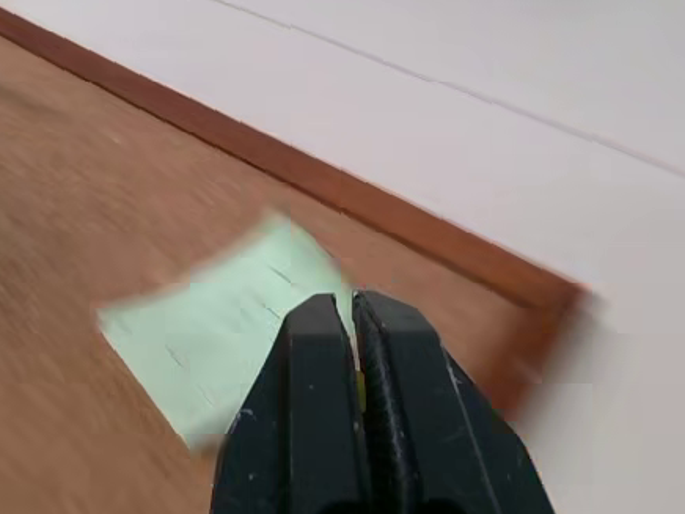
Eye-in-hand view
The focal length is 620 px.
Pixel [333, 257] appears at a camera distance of 8 in.
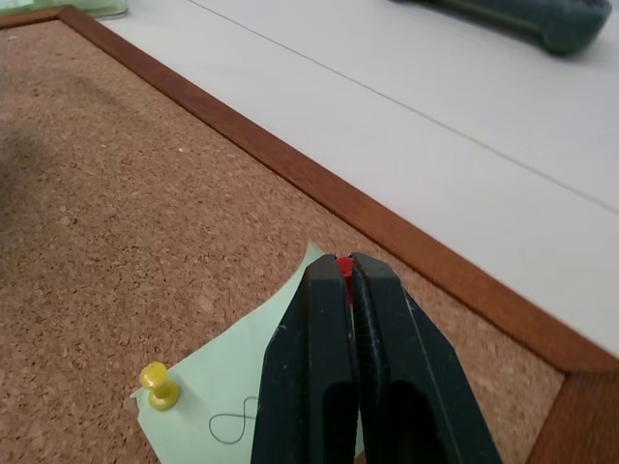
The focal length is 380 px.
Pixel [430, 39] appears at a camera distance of 13 in.
